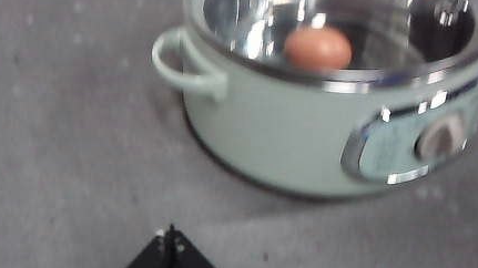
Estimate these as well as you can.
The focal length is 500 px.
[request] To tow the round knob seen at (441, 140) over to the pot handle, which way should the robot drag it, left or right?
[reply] left
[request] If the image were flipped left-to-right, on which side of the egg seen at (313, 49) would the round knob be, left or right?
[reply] left
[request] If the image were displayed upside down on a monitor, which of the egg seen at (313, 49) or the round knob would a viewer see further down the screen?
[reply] the egg
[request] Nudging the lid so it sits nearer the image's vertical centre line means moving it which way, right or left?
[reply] left
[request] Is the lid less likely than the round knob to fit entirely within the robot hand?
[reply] yes
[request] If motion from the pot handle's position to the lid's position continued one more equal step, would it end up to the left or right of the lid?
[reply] right
